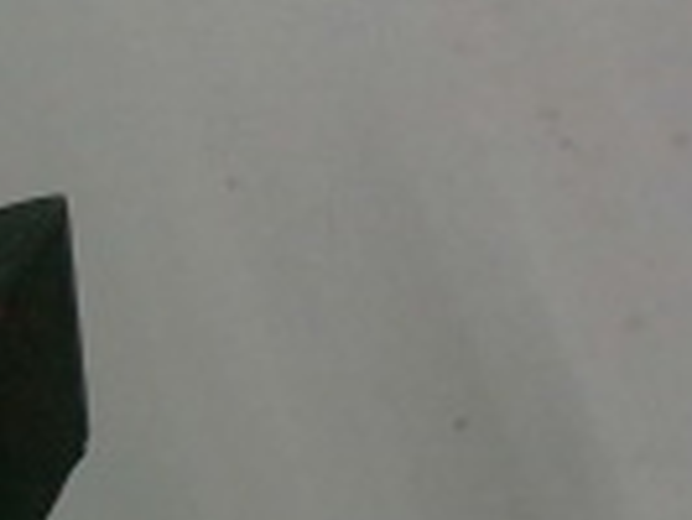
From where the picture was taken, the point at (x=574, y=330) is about 199 millimetres away.
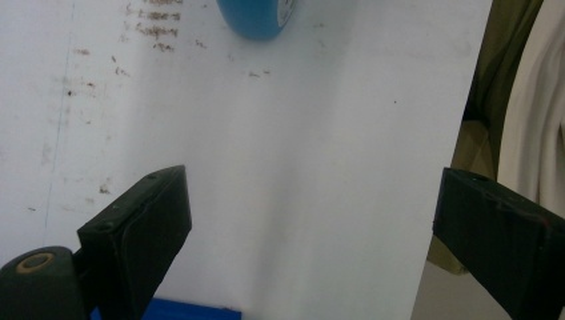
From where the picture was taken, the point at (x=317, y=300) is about 231 millimetres away.
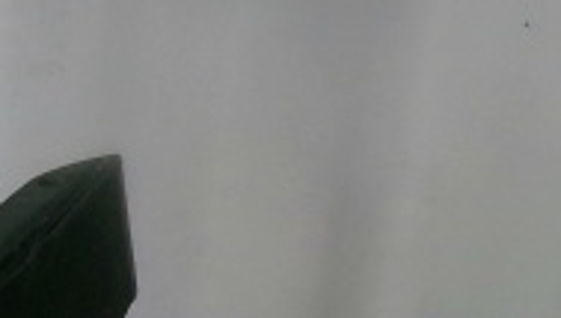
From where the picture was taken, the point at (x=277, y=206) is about 233 millimetres away.
